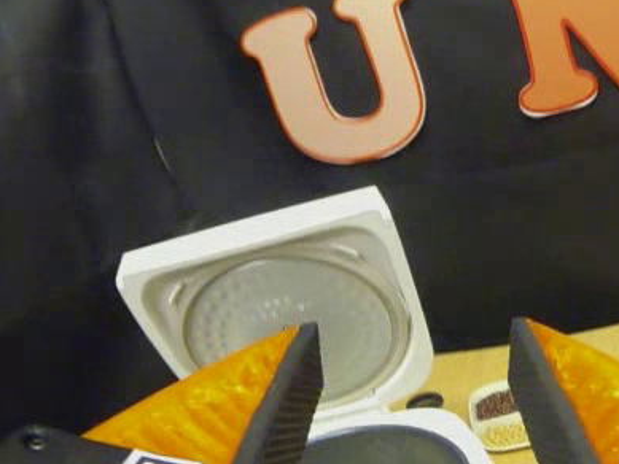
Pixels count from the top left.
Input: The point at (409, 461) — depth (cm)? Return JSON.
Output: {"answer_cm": 45.2}
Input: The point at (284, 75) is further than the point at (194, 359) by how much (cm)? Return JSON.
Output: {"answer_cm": 41.1}
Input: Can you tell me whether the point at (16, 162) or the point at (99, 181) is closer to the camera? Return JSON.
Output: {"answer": "point at (16, 162)"}
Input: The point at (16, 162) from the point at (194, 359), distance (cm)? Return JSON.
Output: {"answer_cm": 51.8}
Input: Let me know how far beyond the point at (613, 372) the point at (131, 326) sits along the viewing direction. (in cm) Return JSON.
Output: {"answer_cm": 77.3}
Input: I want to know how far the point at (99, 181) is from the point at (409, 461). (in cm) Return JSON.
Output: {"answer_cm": 73.3}
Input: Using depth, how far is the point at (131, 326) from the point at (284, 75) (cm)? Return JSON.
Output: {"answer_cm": 58.5}
